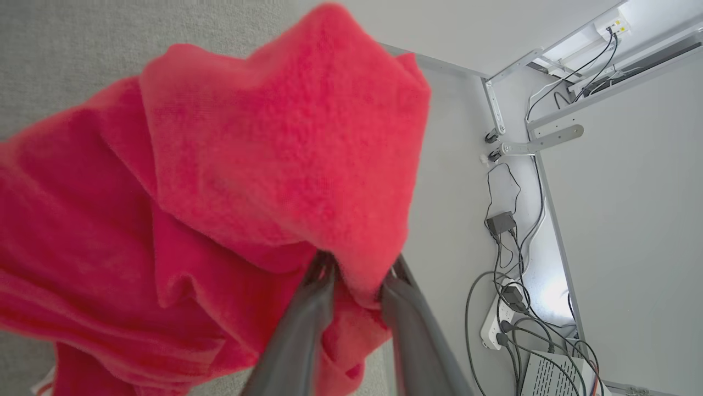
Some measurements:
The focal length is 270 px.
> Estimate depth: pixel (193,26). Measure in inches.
Depth: 9 in.
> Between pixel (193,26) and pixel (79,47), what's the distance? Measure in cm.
About 9 cm.
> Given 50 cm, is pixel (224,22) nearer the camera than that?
Yes.
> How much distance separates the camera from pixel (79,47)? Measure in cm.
Roughly 18 cm from the viewpoint.
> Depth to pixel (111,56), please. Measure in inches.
It's 8 in away.
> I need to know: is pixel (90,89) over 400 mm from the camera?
No.
